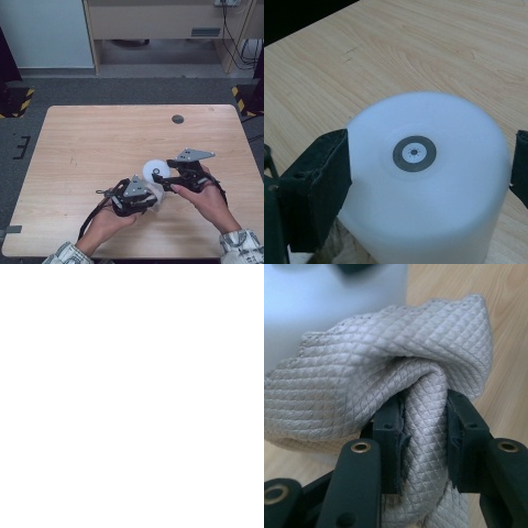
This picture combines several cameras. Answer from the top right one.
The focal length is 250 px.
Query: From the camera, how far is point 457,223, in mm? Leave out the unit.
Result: 98
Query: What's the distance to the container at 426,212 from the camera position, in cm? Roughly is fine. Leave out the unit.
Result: 10
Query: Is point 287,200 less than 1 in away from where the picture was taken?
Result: No
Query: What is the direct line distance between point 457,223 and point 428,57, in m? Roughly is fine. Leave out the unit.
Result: 0.29
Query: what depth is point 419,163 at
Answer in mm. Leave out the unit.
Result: 109
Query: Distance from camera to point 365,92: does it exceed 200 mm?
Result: Yes
